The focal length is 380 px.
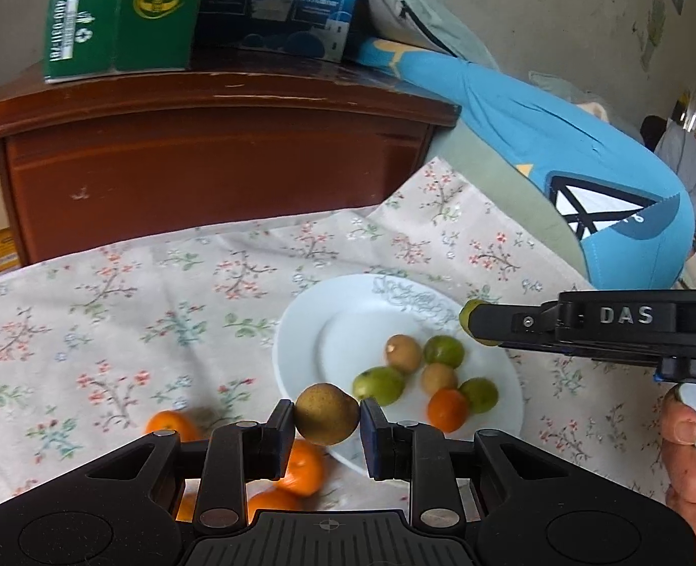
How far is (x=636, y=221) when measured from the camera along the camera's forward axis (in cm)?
26.5

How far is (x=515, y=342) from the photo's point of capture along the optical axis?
16.8 cm

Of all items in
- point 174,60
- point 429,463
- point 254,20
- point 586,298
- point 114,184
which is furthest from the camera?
point 254,20

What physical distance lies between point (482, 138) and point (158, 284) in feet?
1.207

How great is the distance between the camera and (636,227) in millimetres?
266

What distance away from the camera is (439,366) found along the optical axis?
0.264 meters

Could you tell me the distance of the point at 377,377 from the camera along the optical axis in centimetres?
24.2

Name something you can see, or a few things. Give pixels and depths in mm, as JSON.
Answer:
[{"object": "brownish-green round fruit", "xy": [327, 414], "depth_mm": 137}, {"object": "wooden cabinet", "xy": [209, 170], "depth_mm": 313}, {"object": "white plate", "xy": [310, 332], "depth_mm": 283}]

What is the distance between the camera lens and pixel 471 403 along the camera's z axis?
25.2 centimetres

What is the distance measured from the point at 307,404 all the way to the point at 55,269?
27.9 centimetres

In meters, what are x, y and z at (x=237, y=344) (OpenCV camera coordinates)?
(-0.082, 0.045, 0.269)

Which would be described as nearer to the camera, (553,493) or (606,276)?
(553,493)

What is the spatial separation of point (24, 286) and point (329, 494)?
30.3cm

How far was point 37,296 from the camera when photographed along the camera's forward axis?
9.42 inches

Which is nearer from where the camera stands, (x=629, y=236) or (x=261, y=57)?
(x=629, y=236)

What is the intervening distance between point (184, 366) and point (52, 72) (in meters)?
0.243

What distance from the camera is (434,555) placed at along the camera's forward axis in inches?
1.83

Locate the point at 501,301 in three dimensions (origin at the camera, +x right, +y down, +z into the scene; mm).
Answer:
(167, 18, 387)
